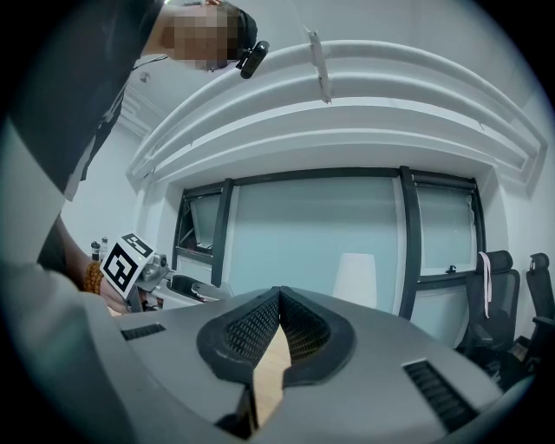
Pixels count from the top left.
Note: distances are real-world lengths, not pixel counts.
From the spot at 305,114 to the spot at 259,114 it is 12.2 inches.
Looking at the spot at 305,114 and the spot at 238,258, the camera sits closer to the spot at 305,114.
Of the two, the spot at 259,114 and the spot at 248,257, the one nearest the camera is the spot at 259,114.
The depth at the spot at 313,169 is 39.4 inches.
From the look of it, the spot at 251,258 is 44.6 inches from the camera.
